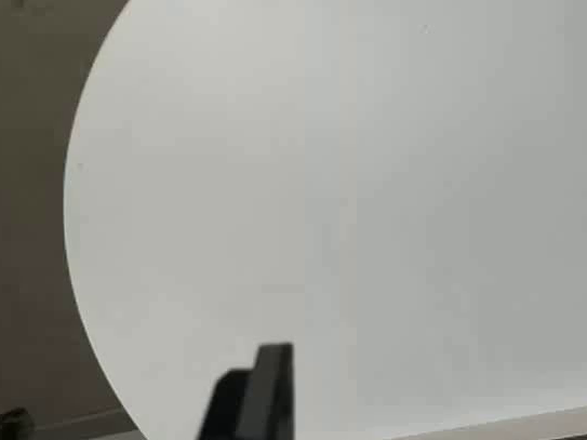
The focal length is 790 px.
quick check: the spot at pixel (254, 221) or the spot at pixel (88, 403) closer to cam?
spot at pixel (254, 221)
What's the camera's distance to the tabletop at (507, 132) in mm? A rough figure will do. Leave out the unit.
753
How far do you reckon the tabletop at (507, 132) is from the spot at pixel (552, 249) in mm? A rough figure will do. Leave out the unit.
132
